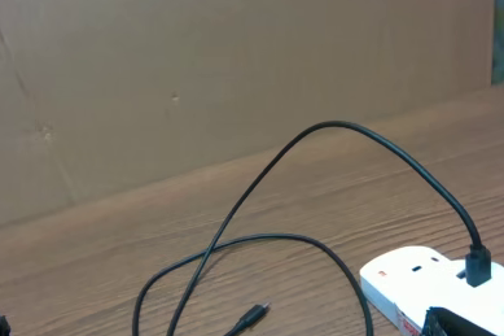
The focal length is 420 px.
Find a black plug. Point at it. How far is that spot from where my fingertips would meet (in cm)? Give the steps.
Where the fingertips would meet: at (217, 329), depth ~ 9.5 cm
Black plug: at (478, 258), depth ~ 25.7 cm
Forward = object depth - fingertip depth = 25.7 - 9.5 = 16.2 cm
Right of the fingertips ~ 16.1 cm
Down from the fingertips ~ 1.7 cm
Straight-line distance = sqrt(forward**2 + right**2 + down**2) = sqrt(16.2**2 + 16.1**2 + 1.7**2) = 22.9 cm
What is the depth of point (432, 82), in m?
0.628
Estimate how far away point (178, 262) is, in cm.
44.0
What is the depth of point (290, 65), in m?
0.596
